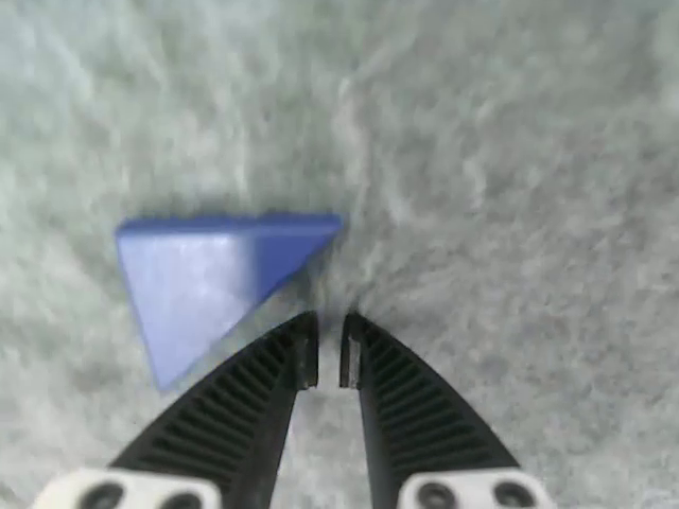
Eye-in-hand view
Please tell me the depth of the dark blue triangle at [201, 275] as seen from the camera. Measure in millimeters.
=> It's roughly 105 mm from the lens.
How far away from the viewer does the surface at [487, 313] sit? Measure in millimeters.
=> Its depth is about 116 mm.
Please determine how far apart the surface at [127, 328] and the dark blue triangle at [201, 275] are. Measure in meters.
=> roughly 0.032 m
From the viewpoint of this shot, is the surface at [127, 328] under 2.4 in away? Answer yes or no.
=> No
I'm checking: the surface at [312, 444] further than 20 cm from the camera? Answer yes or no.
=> No
